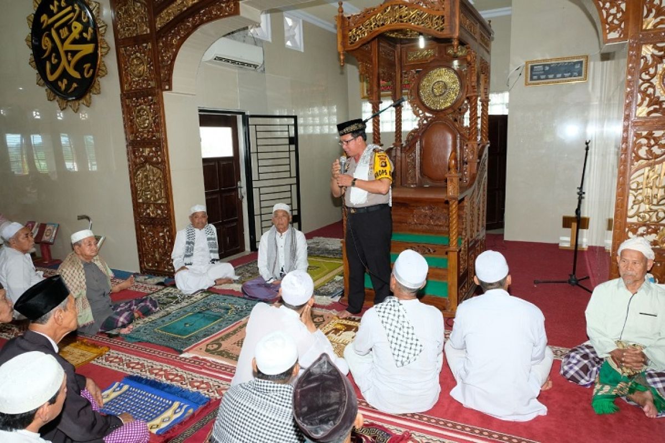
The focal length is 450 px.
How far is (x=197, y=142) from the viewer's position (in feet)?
18.0

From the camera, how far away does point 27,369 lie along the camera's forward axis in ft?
4.68

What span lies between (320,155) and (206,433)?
6283 mm

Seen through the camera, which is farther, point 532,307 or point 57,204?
point 57,204

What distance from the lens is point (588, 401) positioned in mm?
2547

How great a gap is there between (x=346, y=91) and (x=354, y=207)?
19.2ft

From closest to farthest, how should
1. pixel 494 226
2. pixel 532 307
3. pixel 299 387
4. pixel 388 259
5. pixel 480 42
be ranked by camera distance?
pixel 299 387 → pixel 532 307 → pixel 388 259 → pixel 480 42 → pixel 494 226

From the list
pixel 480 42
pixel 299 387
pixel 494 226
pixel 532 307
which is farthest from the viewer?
pixel 494 226

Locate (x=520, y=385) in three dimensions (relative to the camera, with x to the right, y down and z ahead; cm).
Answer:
(94, 82, 225)

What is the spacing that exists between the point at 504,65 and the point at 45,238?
742 cm

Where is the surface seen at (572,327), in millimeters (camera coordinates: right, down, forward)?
(1930, 852, 3592)

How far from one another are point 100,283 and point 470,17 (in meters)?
3.99

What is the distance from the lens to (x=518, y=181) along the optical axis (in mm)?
6535

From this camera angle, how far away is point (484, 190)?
16.8ft

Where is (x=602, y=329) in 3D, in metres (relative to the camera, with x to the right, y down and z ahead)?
(1.57, 0.63, 2.60)

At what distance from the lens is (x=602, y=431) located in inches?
89.4

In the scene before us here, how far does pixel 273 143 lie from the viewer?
23.1ft

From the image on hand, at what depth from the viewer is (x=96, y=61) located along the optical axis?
5273mm

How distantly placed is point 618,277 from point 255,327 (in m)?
2.68

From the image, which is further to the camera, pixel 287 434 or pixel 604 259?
pixel 604 259

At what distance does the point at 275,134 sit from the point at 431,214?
133 inches

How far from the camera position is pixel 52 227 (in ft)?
20.2

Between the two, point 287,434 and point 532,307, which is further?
point 532,307
